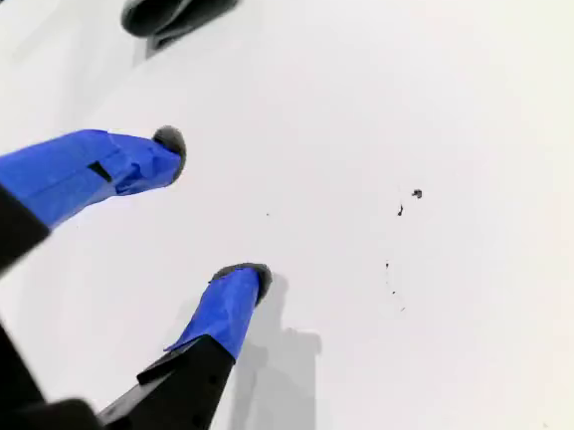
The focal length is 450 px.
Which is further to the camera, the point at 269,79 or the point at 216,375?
the point at 269,79

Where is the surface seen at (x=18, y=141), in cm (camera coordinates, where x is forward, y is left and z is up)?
(30.6, 18.2, 4.9)

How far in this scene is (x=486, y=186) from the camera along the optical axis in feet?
0.461

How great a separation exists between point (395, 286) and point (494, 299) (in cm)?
2.9

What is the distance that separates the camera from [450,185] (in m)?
0.147

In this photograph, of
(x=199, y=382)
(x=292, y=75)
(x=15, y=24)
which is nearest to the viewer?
(x=199, y=382)

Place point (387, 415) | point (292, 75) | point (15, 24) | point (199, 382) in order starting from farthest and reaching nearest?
point (15, 24), point (292, 75), point (387, 415), point (199, 382)

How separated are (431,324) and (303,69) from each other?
0.374 ft

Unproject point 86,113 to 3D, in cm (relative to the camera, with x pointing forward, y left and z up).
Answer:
(27.4, 12.1, 6.1)

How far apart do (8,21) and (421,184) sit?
1.281 feet

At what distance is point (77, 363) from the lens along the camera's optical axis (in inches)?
8.46

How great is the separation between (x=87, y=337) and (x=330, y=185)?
142mm

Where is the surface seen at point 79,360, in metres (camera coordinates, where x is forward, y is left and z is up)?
(0.215, 0.099, -0.070)

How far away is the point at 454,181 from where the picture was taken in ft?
0.480

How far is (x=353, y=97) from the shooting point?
0.569ft

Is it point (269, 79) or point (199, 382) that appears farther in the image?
point (269, 79)

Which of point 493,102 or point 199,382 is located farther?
point 493,102

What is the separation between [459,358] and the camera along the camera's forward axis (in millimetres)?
133

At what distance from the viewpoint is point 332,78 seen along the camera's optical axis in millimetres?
181

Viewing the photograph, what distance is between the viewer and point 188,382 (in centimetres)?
8.8

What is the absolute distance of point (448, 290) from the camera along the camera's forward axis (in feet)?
0.455

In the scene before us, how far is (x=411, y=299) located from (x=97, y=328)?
5.94 inches

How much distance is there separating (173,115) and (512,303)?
0.570 ft
